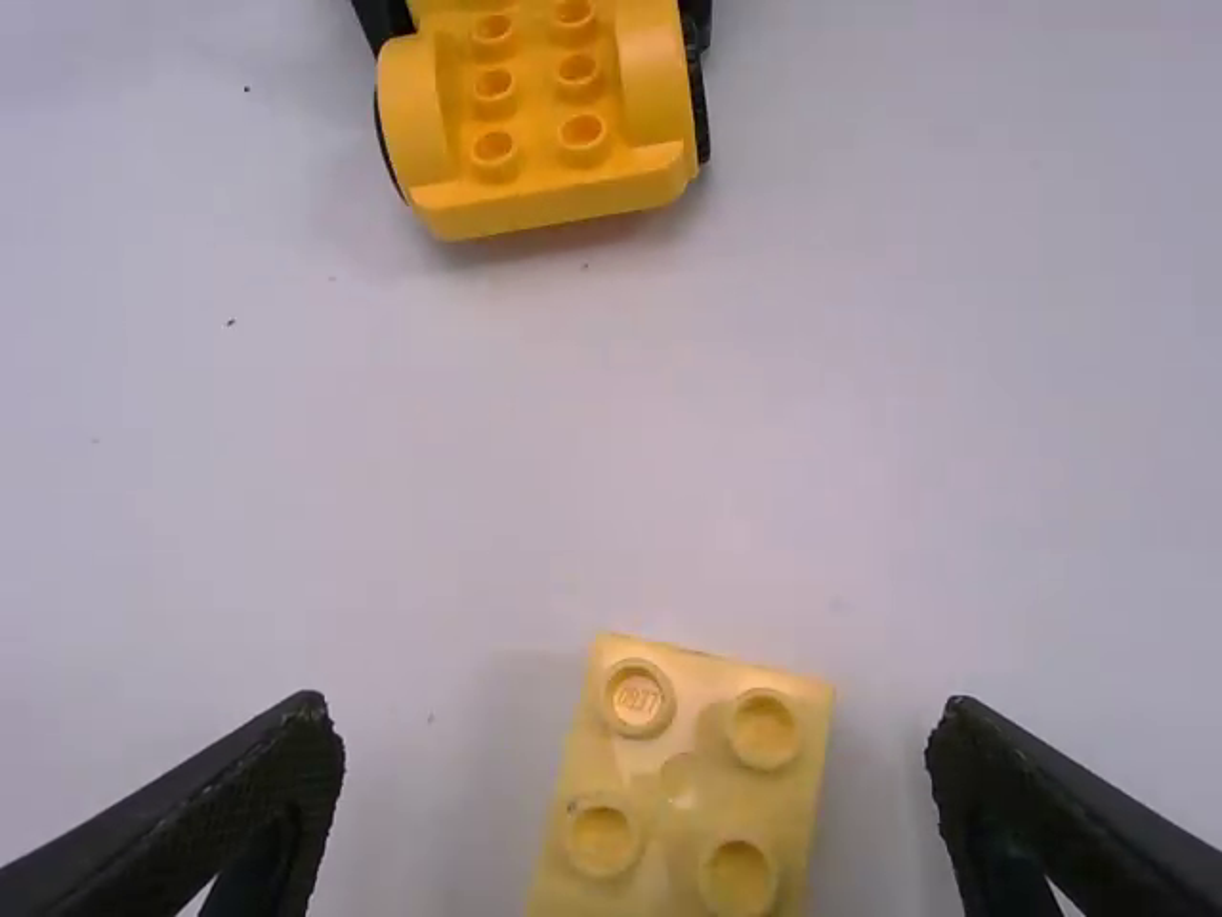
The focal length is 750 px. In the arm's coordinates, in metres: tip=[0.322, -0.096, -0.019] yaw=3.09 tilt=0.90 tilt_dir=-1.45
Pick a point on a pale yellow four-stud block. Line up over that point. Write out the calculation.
Pale yellow four-stud block: pixel (692, 784)
Spot straight below the gripper: (631, 736)
Gap right in the picture ≈ 0.008 m
Gap up in the picture ≈ -0.006 m
Picture right, in the arm's axes = (cos(yaw), sin(yaw)) = (cos(3.09), sin(3.09)) = (-0.999, 0.052)
Picture up, in the arm's axes = (-sin(yaw), cos(yaw)) = (-0.052, -0.999)
Move = gap right · picture right + gap up · picture up = 0.008 · (-0.999, 0.052) + (-0.006) · (-0.052, -0.999) = (-0.008, 0.006) m
Target = tip + move = (0.322, -0.096) + (-0.008, 0.006) = (0.314, -0.090) m
Distance to move = √((-0.008)² + 0.006²) = 0.010 m
Lined up before moving (within 0.02 m)? 0.010 < 0.02, so yes
